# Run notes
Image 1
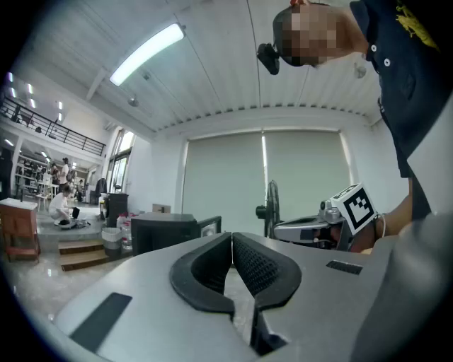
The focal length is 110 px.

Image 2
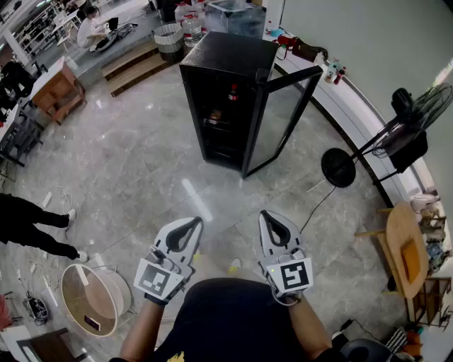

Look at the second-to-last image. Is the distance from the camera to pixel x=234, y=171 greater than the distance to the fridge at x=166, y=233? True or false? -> true
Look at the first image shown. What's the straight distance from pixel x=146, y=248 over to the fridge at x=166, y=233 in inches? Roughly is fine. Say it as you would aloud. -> seven inches
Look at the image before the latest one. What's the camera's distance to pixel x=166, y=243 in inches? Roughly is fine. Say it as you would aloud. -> twenty-three inches
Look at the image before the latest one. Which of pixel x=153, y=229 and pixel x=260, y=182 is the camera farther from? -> pixel x=260, y=182
